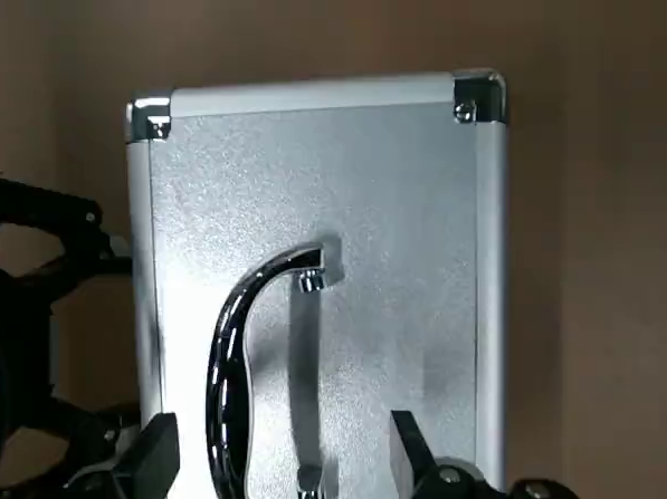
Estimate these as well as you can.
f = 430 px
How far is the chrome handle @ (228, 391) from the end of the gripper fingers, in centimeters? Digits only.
2.4
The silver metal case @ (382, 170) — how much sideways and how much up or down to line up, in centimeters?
right 3.7, up 9.2
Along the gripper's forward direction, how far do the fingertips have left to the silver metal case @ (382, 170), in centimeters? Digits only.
2.8
